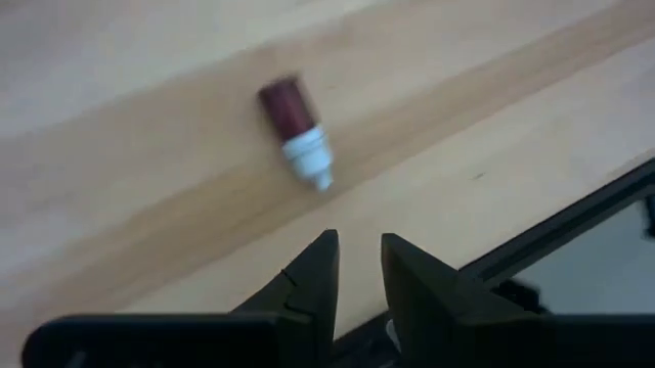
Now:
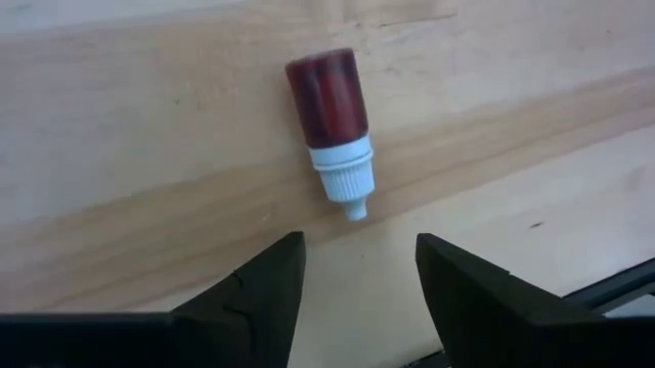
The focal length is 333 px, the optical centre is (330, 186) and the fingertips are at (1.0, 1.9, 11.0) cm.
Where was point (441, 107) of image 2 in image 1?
[374, 100]
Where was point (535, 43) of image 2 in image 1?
[431, 42]
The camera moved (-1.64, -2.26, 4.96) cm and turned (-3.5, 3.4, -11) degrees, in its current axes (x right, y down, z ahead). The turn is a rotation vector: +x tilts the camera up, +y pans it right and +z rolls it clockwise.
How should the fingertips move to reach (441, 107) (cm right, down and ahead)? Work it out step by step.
Match in image 1: (374, 100)
Lens distortion: small
Without the rotation = (374, 100) rotated by (3.5, -3.4, 11) degrees = (372, 87)
Parallax in x = 372 - 441 = -69 px
Pixels from centre = 372 - 330 = 42 px
Depth = (focal length * move right - pixels from centre * move ahead) / parallax = (333 * (-1.64) - 42 * 4.96) / (-69) = (-546.12 - 208.32) / (-69) = -754.44 / (-69) = 10.9 cm
Right of the camera = (x - centre x) * depth / focal length = (441 - 330) * 10.9 / 333 = 3.6 cm
Down from the camera = (y - centre y) * depth / focal length = (107 - 186) * 10.9 / 333 = -2.6 cm
Offset = (right, down, depth) - fingertips = (3.6, -2.6, 10.9) - (1.0, 1.9, 11.0) = (2.6, -4.5, -0.1) cm
Is that point where the fingertips would close? no
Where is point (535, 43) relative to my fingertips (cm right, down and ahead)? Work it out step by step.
Match in image 1: (431, 42)
Lens distortion: small
Without the rotation = (431, 42) rotated by (3.5, -3.4, 11) degrees = (440, 41)
Parallax in x = 440 - 535 = -95 px
Pixels from centre = 440 - 330 = 110 px
Depth = (focal length * move right - pixels from centre * move ahead) / parallax = (333 * (-1.64) - 110 * 4.96) / (-95) = (-546.12 - 545.6) / (-95) = -1091.72 / (-95) = 11.5 cm
Right of the camera = (x - centre x) * depth / focal length = (535 - 330) * 11.5 / 333 = 7.1 cm
Down from the camera = (y - centre y) * depth / focal length = (43 - 186) * 11.5 / 333 = -4.9 cm
Offset = (right, down, depth) - fingertips = (7.1, -4.9, 11.5) - (1.0, 1.9, 11.0) = (6.1, -6.8, 0.5) cm
Is that point where the fingertips would close? no
